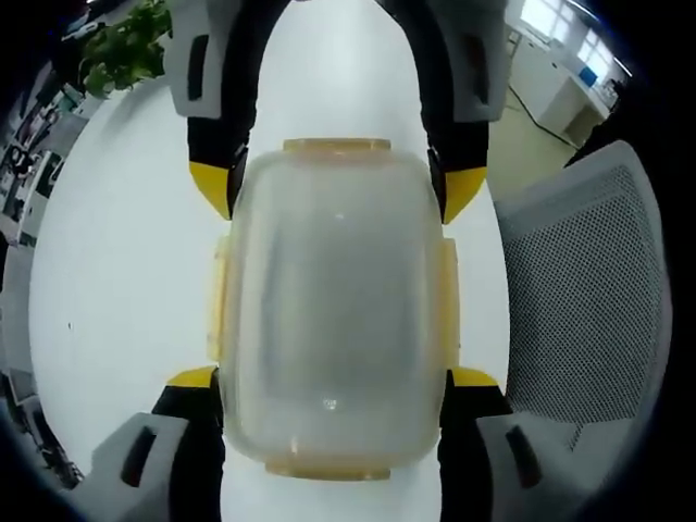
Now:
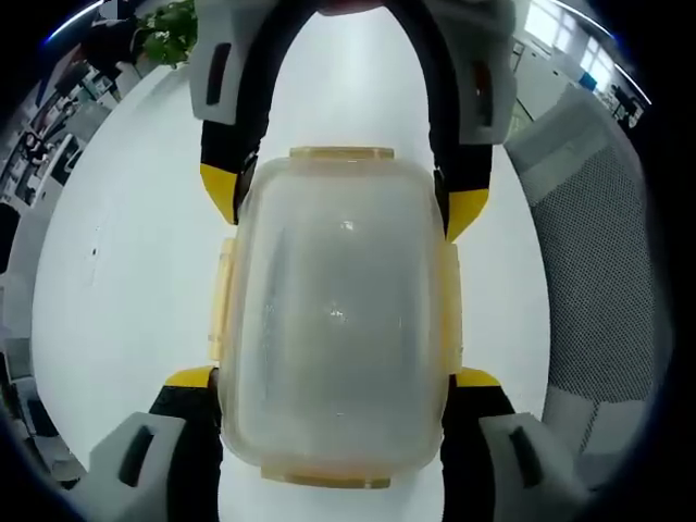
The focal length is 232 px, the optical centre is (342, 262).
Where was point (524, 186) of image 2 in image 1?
[511, 260]
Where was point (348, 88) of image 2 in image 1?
[283, 128]
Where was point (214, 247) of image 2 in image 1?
[155, 362]
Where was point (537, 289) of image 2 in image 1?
hidden
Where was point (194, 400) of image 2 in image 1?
on the gripper
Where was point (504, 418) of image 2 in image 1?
on the gripper
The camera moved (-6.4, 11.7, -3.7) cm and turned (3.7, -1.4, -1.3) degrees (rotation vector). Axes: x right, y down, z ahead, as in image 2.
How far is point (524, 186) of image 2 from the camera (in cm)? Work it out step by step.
Match in image 1: (511, 260)
Lens distortion: too large to triangulate
Depth ≈ 22.7 cm
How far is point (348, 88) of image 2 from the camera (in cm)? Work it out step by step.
Match in image 1: (283, 128)
Lens distortion: too large to triangulate
Depth ≈ 26.4 cm
